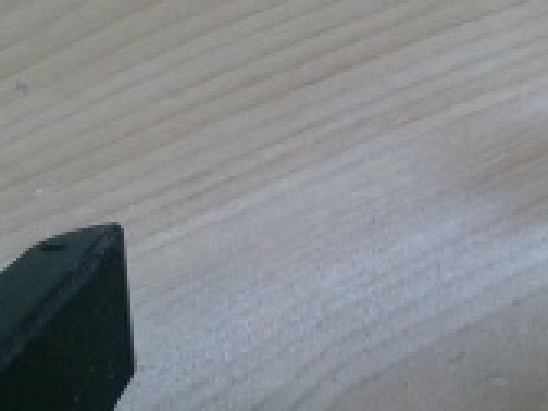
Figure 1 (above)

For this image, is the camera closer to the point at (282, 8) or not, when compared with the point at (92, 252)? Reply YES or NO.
NO
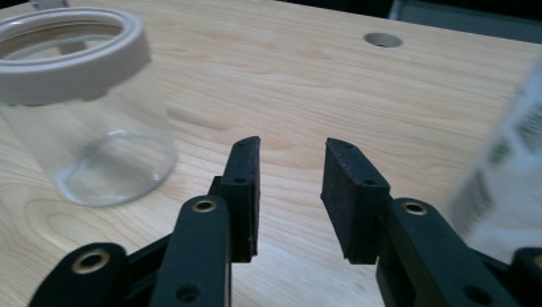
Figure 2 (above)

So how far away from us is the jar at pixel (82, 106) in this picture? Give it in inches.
5.1 inches
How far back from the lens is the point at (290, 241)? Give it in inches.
6.4 inches
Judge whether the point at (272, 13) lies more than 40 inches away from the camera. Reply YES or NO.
NO
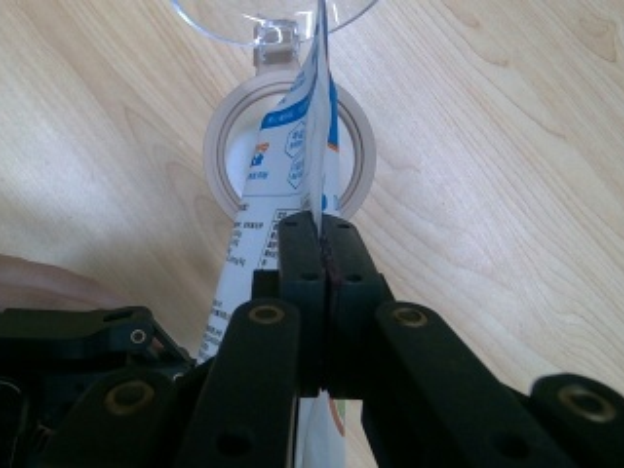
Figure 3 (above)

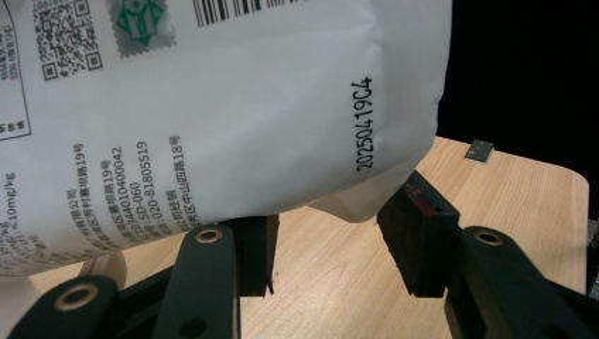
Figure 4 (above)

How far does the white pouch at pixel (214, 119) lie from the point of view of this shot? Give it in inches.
2.5 inches
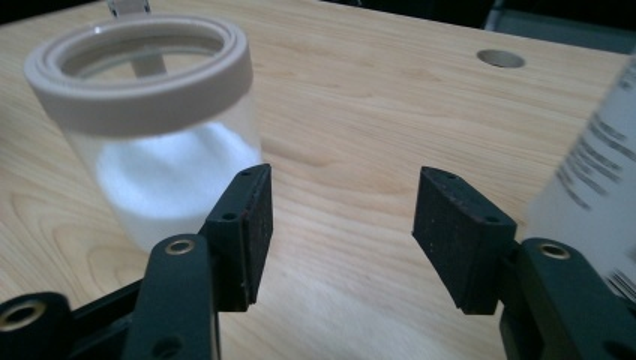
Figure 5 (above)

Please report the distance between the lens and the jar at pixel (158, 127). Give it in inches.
4.3 inches
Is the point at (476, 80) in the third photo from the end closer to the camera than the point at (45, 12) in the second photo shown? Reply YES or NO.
NO
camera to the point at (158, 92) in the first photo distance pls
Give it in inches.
6.2 inches
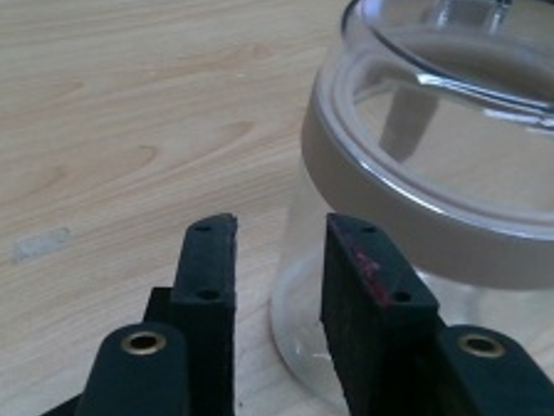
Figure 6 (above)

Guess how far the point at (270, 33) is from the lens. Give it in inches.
13.0 inches
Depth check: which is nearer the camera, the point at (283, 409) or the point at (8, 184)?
the point at (283, 409)
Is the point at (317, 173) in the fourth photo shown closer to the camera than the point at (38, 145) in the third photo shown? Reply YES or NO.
YES
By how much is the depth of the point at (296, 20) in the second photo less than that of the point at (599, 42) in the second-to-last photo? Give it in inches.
30.8 inches
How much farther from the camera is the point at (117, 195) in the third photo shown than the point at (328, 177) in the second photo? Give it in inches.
6.7 inches
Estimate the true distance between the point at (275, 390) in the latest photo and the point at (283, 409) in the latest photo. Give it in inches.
0.3 inches
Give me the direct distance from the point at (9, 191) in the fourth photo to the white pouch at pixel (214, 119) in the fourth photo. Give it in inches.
2.0 inches
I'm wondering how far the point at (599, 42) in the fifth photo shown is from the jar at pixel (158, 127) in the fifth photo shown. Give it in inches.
64.0 inches
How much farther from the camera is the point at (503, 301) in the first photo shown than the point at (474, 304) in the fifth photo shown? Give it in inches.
1.8 inches
